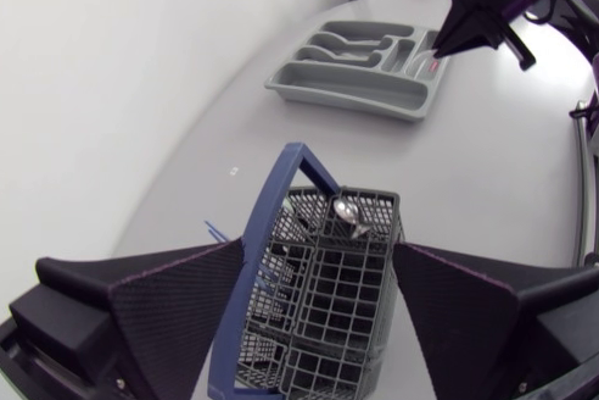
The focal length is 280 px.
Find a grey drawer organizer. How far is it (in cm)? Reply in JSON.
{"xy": [380, 81], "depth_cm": 50.3}
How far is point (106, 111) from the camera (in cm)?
50.5
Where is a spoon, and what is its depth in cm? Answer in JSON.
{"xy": [348, 212], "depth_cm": 24.8}
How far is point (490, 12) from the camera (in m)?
0.22
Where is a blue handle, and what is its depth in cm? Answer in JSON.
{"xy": [297, 159], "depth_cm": 21.6}
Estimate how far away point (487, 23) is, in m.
0.23
